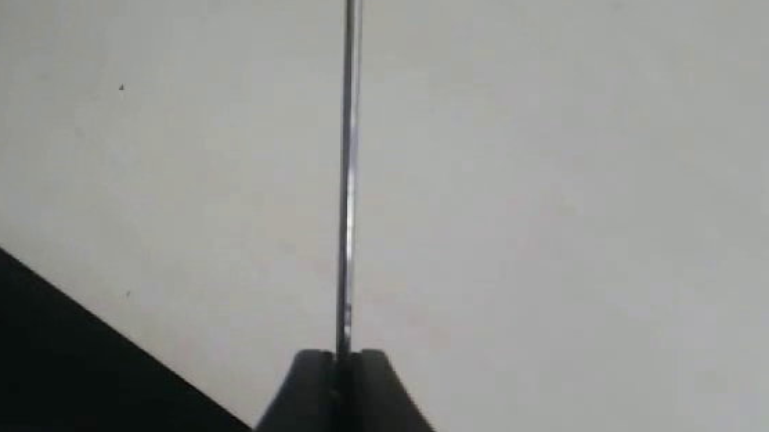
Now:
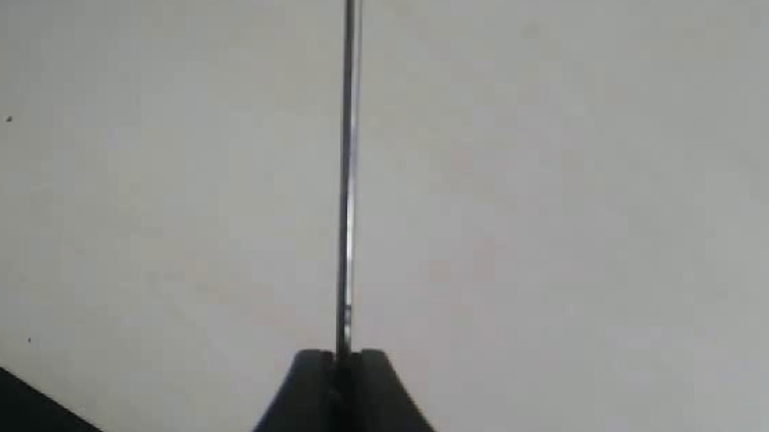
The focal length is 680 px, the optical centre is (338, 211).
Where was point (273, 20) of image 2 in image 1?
[366, 1]
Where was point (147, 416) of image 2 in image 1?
[233, 371]
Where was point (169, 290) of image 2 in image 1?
[258, 253]
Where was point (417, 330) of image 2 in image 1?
[492, 298]
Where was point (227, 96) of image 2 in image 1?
[321, 72]
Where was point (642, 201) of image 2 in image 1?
[720, 178]
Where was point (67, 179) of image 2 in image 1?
[171, 148]
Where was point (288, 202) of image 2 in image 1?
[373, 173]
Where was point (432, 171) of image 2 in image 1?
[512, 145]
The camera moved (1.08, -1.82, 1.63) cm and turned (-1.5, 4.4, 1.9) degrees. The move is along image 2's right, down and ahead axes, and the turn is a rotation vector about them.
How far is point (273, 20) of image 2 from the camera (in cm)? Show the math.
Match in image 1: (366, 1)
Lens distortion: small
Corrected for the turn = (366, 1) rotated by (1.5, -4.4, -1.9) degrees = (306, -19)
Disparity in y = -19 − 20 = -39 px
Pixels from centre = -19 − 211 = -230 px
Depth = (focal length × move down − pixels from centre × move ahead) / disparity = (680 × (-1.82) − (-230) × 1.63) / (-39) = (-1237.6 − (-374.9)) / (-39) = -862.7 / (-39) = 22.1 cm
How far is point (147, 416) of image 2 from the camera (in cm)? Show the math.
Match in image 1: (233, 371)
Lens distortion: small
Corrected for the turn = (233, 371) rotated by (1.5, -4.4, -1.9) degrees = (185, 359)
Disparity in y = 359 − 416 = -57 px
Pixels from centre = 359 − 211 = 148 px
Depth = (focal length × move down − pixels from centre × move ahead) / disparity = (680 × (-1.82) − 148 × 1.63) / (-57) = (-1237.6 − 241.24) / (-57) = -1478.84 / (-57) = 25.9 cm
